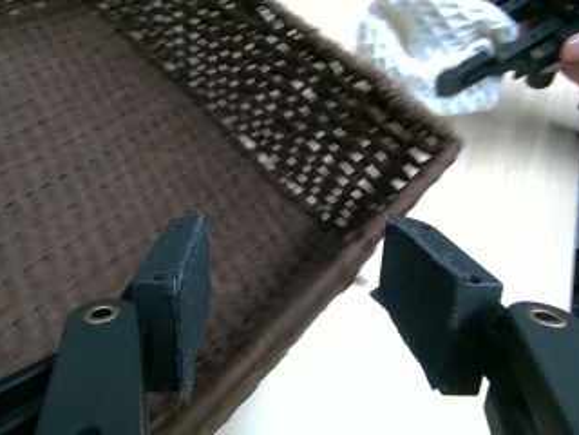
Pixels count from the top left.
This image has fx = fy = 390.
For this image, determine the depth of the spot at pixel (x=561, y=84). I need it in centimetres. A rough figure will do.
49 centimeters
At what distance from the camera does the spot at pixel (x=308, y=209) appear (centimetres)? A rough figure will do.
29 centimeters
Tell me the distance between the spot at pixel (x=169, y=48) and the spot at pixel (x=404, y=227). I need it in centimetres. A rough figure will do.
29 centimeters
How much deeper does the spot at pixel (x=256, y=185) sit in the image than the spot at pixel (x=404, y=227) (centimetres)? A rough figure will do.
20 centimeters
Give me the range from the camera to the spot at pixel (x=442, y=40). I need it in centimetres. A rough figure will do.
31 centimeters
